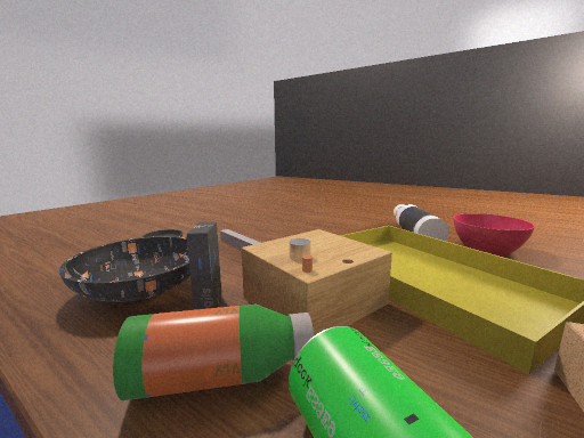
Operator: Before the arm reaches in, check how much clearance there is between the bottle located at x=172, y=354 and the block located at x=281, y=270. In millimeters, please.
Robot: 4 mm
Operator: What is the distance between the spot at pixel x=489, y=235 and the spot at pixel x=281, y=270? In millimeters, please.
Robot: 308 mm
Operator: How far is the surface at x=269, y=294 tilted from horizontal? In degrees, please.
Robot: 90 degrees
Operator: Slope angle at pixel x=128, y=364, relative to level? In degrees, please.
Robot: 64 degrees
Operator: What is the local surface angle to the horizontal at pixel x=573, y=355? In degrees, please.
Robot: 90 degrees
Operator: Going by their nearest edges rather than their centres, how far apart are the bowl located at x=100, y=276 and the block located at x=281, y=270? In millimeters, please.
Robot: 51 mm
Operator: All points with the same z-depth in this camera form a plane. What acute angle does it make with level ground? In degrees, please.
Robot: 76 degrees
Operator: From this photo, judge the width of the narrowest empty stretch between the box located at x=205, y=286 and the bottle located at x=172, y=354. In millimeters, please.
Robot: 52 mm
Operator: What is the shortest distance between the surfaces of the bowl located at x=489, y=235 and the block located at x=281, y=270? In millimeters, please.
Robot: 196 mm
